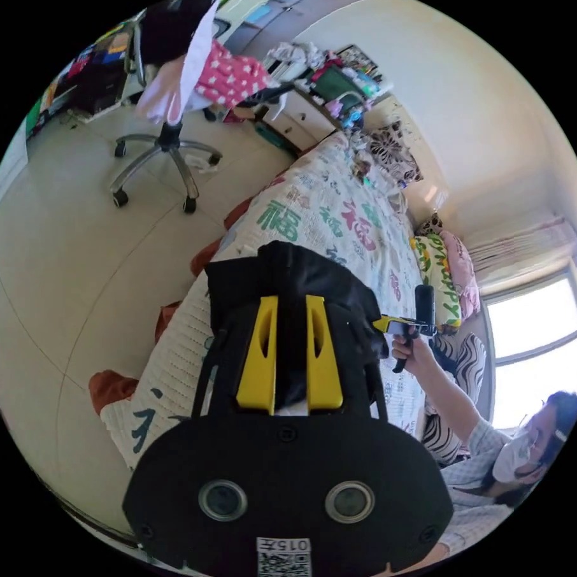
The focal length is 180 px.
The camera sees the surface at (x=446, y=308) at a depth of 1.1 metres.
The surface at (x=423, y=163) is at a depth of 1.3 metres.
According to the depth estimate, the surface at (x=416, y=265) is 1.2 metres from the camera.
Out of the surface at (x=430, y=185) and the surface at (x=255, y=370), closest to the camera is the surface at (x=255, y=370).
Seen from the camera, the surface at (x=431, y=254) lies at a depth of 1.3 metres.
